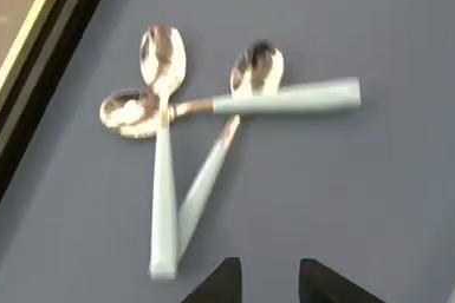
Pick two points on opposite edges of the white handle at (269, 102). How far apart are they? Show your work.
Physical size ≈ 8.8 cm
Endpoints: (213, 109), (359, 92)
Apparent size = sqrt((359 - 213)^2 + (109 - 92)^2) = 147 px
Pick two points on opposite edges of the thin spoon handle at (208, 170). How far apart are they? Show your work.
Physical size ≈ 8.1 cm
Endpoints: (179, 237), (231, 118)
Apparent size = sqrt((231 - 179)^2 + (237 - 118)^2) = 130 px
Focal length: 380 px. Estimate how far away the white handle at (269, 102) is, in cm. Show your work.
Depth = focal length * physical size / apparent size = 380 * 8.8 / 147 = 22.7 cm
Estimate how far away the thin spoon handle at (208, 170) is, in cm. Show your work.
Depth = focal length * physical size / apparent size = 380 * 8.1 / 130 = 23.7 cm
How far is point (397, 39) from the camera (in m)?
0.24
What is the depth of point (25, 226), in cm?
24.4
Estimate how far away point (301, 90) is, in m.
0.23
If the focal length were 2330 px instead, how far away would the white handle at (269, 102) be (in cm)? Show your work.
Depth = focal length * physical size / apparent size = 2330 * 8.8 / 147 = 139.5 cm
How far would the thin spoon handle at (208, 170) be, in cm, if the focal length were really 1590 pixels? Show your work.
Depth = focal length * physical size / apparent size = 1590 * 8.1 / 130 = 99.1 cm
